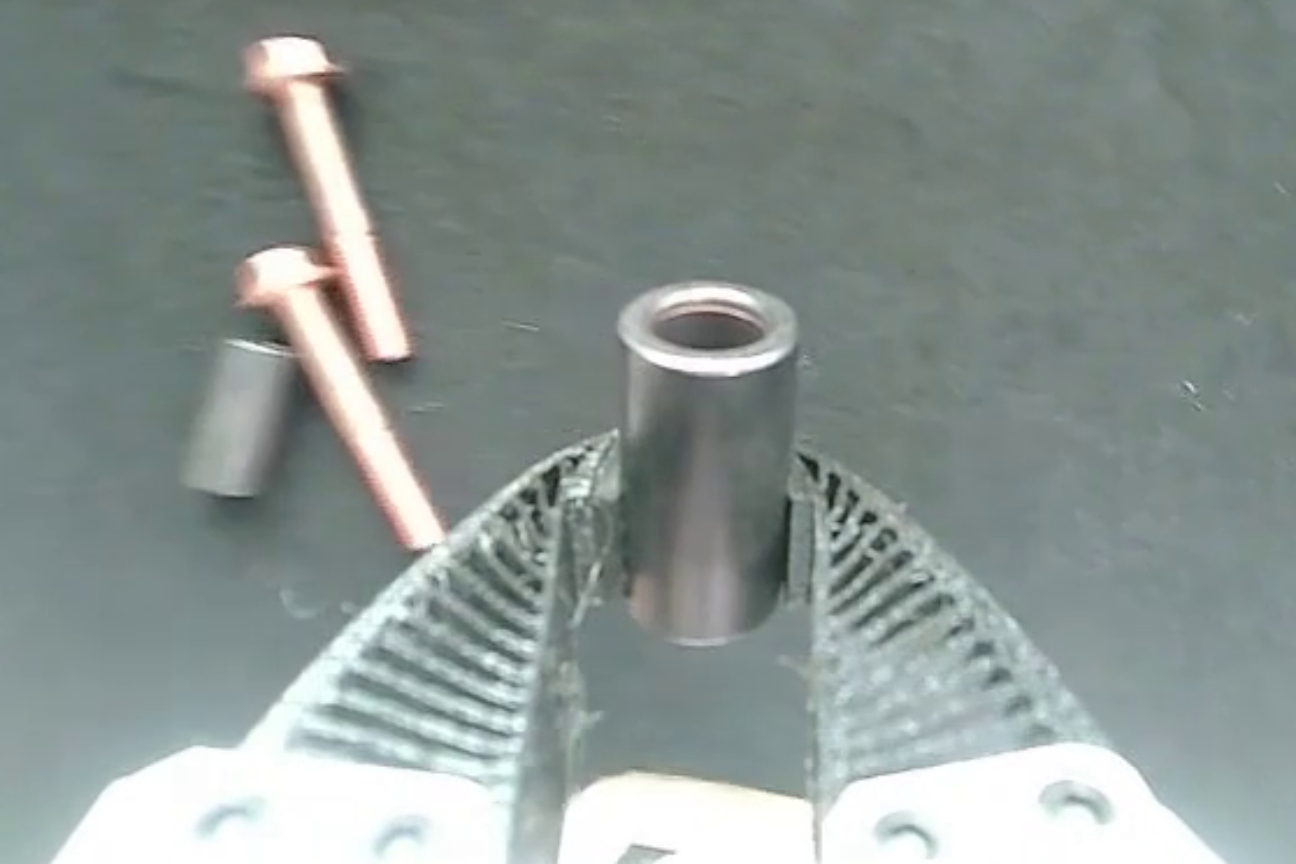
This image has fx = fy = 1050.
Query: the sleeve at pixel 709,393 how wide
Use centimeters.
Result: 1.9 centimeters
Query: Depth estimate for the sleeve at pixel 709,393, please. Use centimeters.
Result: 10.9 centimeters
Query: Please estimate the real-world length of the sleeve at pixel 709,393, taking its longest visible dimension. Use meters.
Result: 0.042 meters
